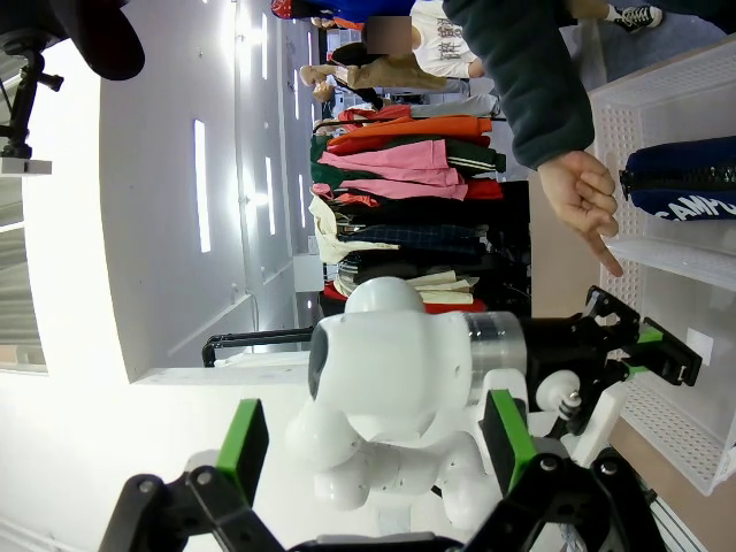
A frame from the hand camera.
### How far away from the viewer does the spot at pixel column 339, row 165 sit in m?
1.90 meters.

### I'm trying to tell which is farther from the camera, the spot at pixel column 705, row 284 or the spot at pixel column 262, row 136.
The spot at pixel column 262, row 136.

### What depth does the camera see the spot at pixel column 85, row 305 at in m?
1.80 meters.

### Does the gap between the lens and the spot at pixel column 265, row 385 exceed 1.3 meters? Answer yes or no.
Yes.

### the depth at the spot at pixel column 607, row 414 in m?
0.26 meters.

### Need depth of the spot at pixel column 664, row 41 from the camera. Measure in m.
1.10 meters.

### What is the true 3D distance from the spot at pixel column 705, row 284 to the spot at pixel column 262, row 136 in m?
5.40 meters.

